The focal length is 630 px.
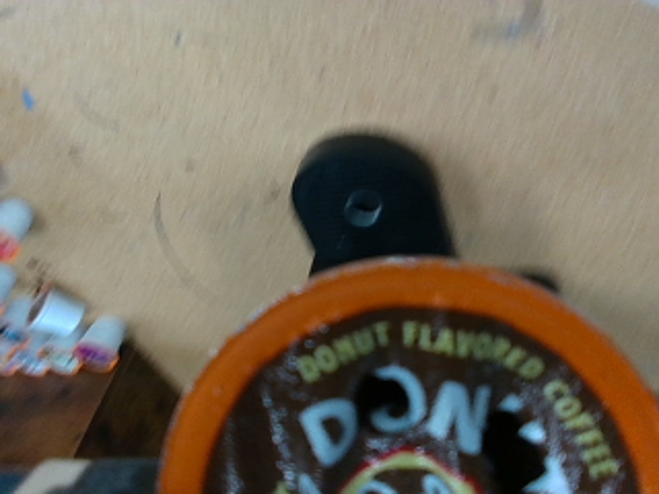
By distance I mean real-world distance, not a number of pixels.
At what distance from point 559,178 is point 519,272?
0.111 meters

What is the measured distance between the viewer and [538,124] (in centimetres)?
44.6

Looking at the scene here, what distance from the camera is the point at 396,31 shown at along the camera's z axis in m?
0.416

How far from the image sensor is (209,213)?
575 mm

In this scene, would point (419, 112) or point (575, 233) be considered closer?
point (419, 112)

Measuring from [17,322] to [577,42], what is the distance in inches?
24.80

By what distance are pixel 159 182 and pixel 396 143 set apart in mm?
221

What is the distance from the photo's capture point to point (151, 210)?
588 mm

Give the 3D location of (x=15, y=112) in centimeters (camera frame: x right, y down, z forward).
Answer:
(-27.2, -11.2, 53.1)

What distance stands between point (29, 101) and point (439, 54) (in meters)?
0.335

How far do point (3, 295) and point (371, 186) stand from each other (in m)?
0.447

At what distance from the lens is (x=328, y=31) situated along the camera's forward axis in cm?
42.5

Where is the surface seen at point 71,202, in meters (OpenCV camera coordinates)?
(-0.255, -0.041, 0.601)

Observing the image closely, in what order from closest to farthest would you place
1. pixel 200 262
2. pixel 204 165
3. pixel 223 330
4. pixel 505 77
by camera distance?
pixel 505 77 → pixel 204 165 → pixel 200 262 → pixel 223 330

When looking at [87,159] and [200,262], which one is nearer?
[87,159]

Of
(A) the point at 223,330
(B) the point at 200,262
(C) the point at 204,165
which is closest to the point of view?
(C) the point at 204,165

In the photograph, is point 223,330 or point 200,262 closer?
point 200,262

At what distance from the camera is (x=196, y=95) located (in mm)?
483

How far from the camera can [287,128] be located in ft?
1.607

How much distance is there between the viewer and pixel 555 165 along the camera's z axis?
0.469 metres

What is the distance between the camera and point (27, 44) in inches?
18.86

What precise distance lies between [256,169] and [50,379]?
0.427 meters

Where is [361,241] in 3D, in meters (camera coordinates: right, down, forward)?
(0.018, -0.003, 0.523)
